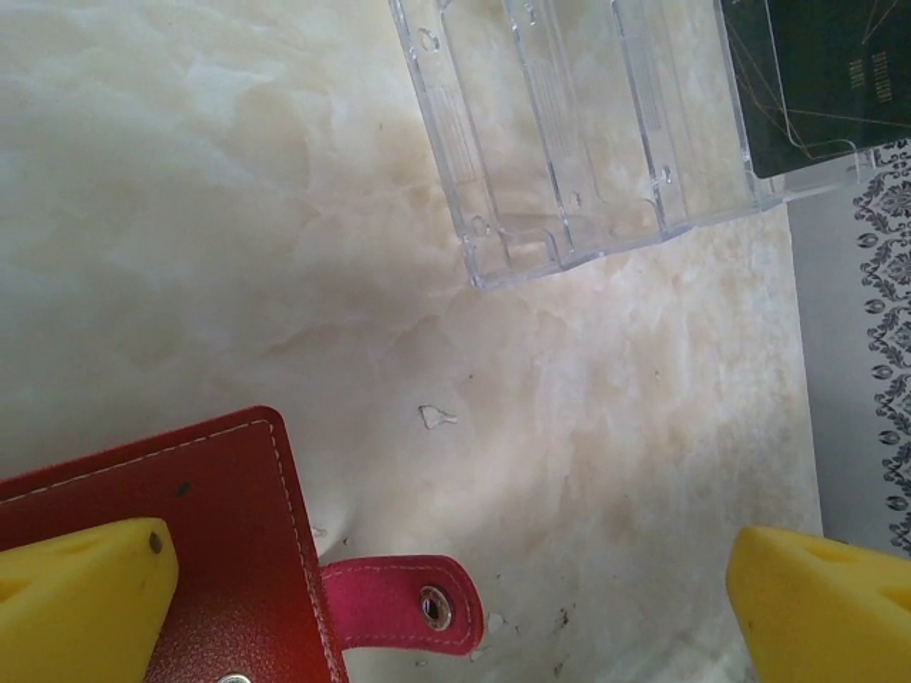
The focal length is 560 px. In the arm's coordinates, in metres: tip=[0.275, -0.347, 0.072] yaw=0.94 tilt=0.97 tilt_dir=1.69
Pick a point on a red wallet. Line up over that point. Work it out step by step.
Red wallet: pixel (258, 612)
Going straight down, the gripper lands at: (321, 523)
Offset right in the picture ≈ -0.014 m
Offset up in the picture ≈ -0.015 m
Picture right, in the arm's axes = (cos(yaw), sin(yaw)) = (cos(0.94), sin(0.94)) = (0.590, 0.808)
Picture up, in the arm's axes = (-sin(yaw), cos(yaw)) = (-0.808, 0.590)
Move = offset right · picture right + offset up · picture up = -0.014 · (0.590, 0.808) + (-0.015) · (-0.808, 0.590) = (0.004, -0.020) m
Target = tip + move = (0.275, -0.347) + (0.004, -0.020) = (0.279, -0.367) m
Distance to move = √(0.004² + (-0.020)²) = 0.02040 m
Lined up before the move (within 0.02 m)? 0.02040 ≥ 0.02, so no
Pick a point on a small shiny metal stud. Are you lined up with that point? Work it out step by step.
Small shiny metal stud: pixel (434, 605)
Going straight down, the gripper lands at: (321, 523)
Offset right in the picture ≈ 0.018 m
Offset up in the picture ≈ -0.016 m
Picture right, in the arm's axes = (cos(yaw), sin(yaw)) = (cos(0.94), sin(0.94)) = (0.590, 0.808)
Picture up, in the arm's axes = (-sin(yaw), cos(yaw)) = (-0.808, 0.590)
Move = offset right · picture right + offset up · picture up = 0.018 · (0.590, 0.808) + (-0.016) · (-0.808, 0.590) = (0.024, 0.005) m
Target = tip + move = (0.275, -0.347) + (0.024, 0.005) = (0.299, -0.342) m
Distance to move = √(0.024² + 0.005²) = 0.025 m
Lined up (within 0.02 m)? 0.025 ≥ 0.02, so no
